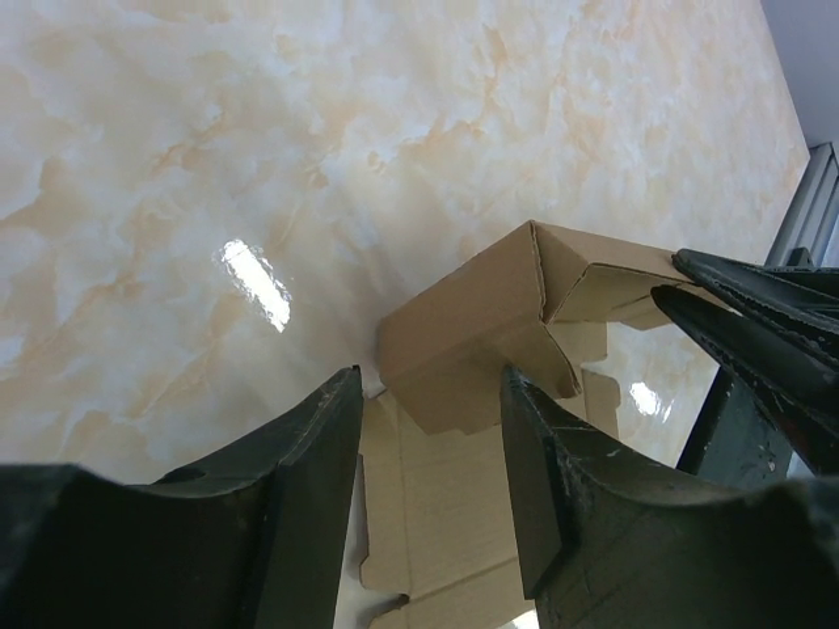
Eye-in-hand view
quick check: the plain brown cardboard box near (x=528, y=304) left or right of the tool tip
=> right
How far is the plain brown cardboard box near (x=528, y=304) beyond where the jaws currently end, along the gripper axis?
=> roughly 0.8 cm
